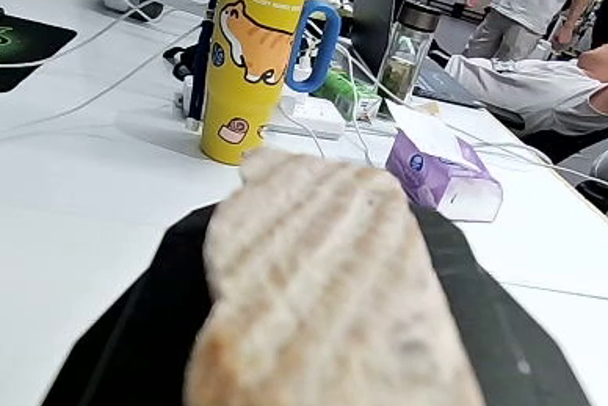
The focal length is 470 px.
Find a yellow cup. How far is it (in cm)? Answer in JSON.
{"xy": [260, 18], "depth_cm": 44.6}
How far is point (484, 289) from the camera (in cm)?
6.9
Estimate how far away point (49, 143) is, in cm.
46.7
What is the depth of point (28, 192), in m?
0.393
